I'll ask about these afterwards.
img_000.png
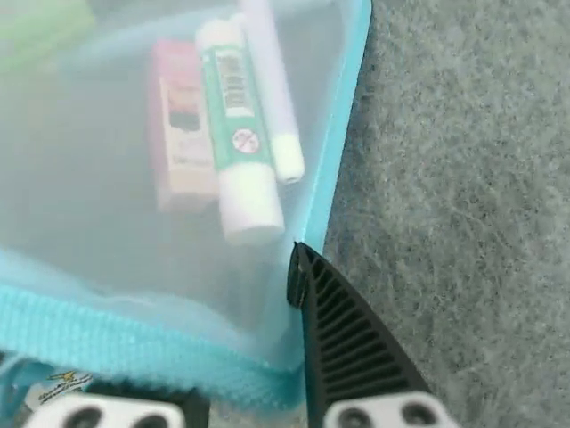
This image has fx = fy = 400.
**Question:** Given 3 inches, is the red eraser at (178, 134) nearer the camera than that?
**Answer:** No.

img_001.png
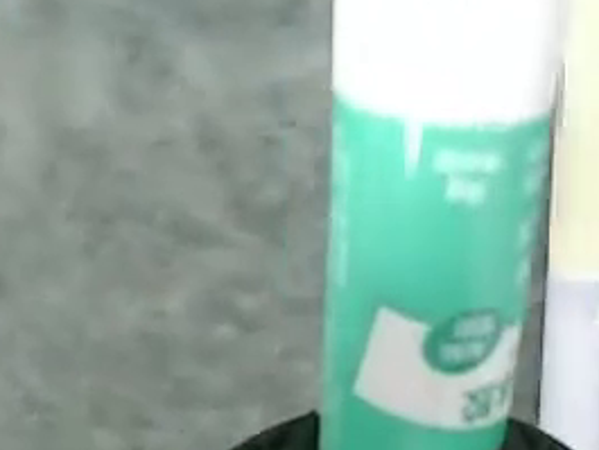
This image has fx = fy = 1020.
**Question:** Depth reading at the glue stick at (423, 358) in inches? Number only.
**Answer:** 4.2

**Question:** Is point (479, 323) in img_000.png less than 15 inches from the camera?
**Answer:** Yes.

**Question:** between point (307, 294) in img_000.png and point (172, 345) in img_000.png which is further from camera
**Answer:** point (307, 294) in img_000.png

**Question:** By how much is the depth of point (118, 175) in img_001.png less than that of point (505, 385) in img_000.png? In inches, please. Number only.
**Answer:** 1.1

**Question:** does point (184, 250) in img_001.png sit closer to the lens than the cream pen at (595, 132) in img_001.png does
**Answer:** No.

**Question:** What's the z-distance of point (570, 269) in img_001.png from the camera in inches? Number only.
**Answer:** 6.7

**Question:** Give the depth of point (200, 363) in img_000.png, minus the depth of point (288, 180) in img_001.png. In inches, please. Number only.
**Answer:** -3.6

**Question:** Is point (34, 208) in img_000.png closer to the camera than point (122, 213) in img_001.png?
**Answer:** Yes.

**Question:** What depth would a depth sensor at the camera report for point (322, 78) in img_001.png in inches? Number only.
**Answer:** 6.7

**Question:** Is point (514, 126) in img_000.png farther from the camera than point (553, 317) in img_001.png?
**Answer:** Yes.

